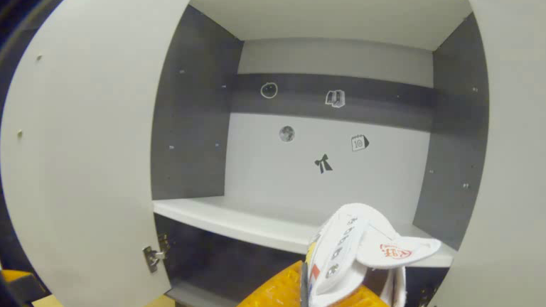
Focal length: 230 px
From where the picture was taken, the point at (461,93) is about 256 mm away.
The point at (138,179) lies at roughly 315 mm from the camera.
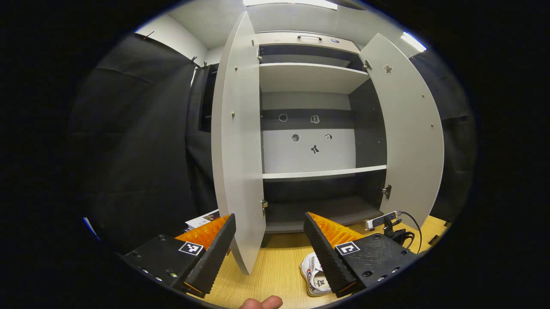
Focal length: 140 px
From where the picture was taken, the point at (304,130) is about 690 mm away.
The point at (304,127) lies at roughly 689 mm from the camera.
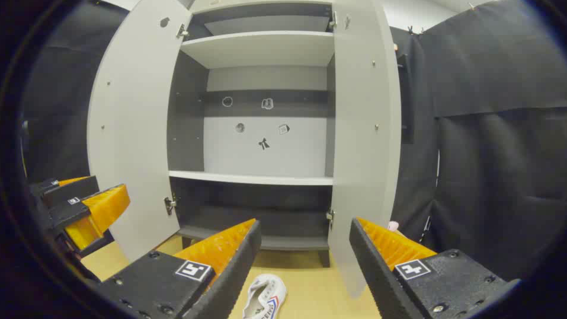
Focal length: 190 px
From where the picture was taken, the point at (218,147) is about 736 mm away.
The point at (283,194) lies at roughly 696 mm from the camera.
